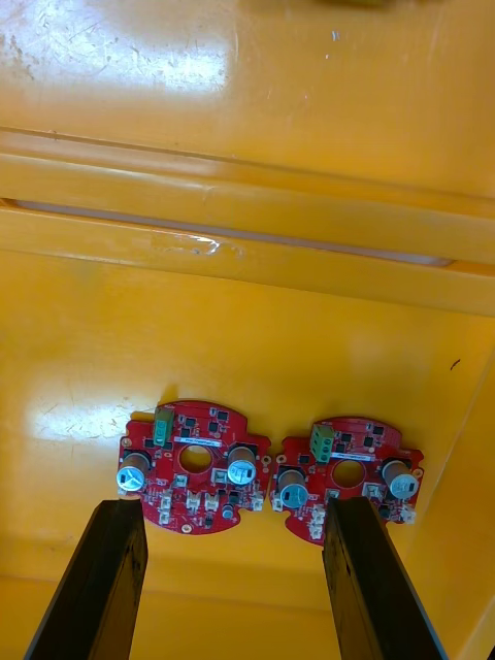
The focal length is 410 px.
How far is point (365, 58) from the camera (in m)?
0.17
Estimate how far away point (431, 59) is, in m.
0.17
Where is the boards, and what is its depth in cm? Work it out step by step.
Pixel: (195, 466)
Edge pixels: (120, 460), (270, 475)
Span in the image = √((270 − 120)² + (475 − 460)²) = 151 px
Actual span ≈ 9.0 cm
Depth = focal length × actual span ÷ span in the image = 410 × 9.0 ÷ 151 = 24.4 cm
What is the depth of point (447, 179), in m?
0.19
